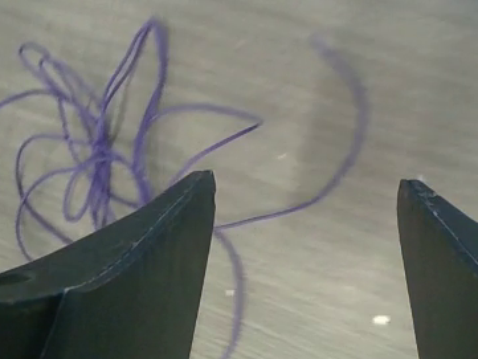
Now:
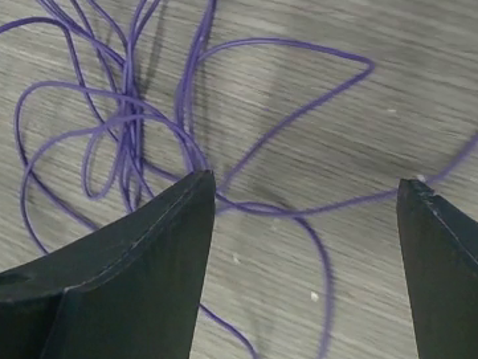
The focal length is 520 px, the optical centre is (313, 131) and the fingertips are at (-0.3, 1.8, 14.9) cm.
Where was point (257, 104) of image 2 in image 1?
[191, 152]
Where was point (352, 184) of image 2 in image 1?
[254, 207]
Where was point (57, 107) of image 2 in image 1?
[48, 154]
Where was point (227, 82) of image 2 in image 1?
[171, 135]
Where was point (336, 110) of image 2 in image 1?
[244, 156]
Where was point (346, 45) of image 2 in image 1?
[251, 110]
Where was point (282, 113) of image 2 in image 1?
[207, 157]
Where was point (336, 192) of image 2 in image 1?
[243, 213]
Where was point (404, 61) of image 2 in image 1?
[289, 122]
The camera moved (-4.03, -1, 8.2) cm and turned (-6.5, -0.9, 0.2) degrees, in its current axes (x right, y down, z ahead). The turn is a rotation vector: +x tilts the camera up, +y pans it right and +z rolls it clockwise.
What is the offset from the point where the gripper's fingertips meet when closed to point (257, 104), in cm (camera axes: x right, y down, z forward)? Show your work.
In image 1: (191, 152)
Lens distortion: small
Corrected for the turn = (191, 152) rotated by (6.5, 0.9, -0.2) degrees = (199, 93)
Parallax in x = 199 − 257 = -58 px
Pixels from centre = 199 − 313 = -114 px
Depth = (focal length × move right − pixels from centre × move ahead) ÷ parallax = (520 × (-4.03) − (-114) × 8.2) ÷ (-58) = (-2095.6 − (-934.8)) ÷ (-58) = -1160.8 ÷ (-58) = 20.0 cm
Right of the camera = (x − centre x) × depth ÷ focal length = (257 − 313) × 20.0 ÷ 520 = -2.2 cm
Down from the camera = (y − centre y) × depth ÷ focal length = (104 − 131) × 20.0 ÷ 520 = -1.0 cm
From the fingertips = (right, down, depth) − fingertips = (-2.2, -1.0, 20.0) − (-0.3, 1.8, 14.9) = (-1.9, -2.8, 5.1) cm
Would the fingertips close on that exact spot? no
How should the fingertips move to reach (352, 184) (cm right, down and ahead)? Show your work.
In image 1: (254, 207)
Lens distortion: small
Corrected for the turn = (254, 207) rotated by (6.5, 0.9, -0.2) degrees = (263, 148)
Parallax in x = 263 − 352 = -89 px
Pixels from centre = 263 − 313 = -50 px
Depth = (focal length × move right − pixels from centre × move ahead) ÷ parallax = (520 × (-4.03) − (-50) × 8.2) ÷ (-89) = (-2095.6 − (-410)) ÷ (-89) = -1685.6 ÷ (-89) = 18.9 cm
Right of the camera = (x − centre x) × depth ÷ focal length = (352 − 313) × 18.9 ÷ 520 = 1.4 cm
Down from the camera = (y − centre y) × depth ÷ focal length = (184 − 131) × 18.9 ÷ 520 = 1.9 cm
From the fingertips = (right, down, depth) − fingertips = (1.4, 1.9, 18.9) − (-0.3, 1.8, 14.9) = (1.7, 0.1, 4.0) cm
Would the fingertips close on that exact spot? no
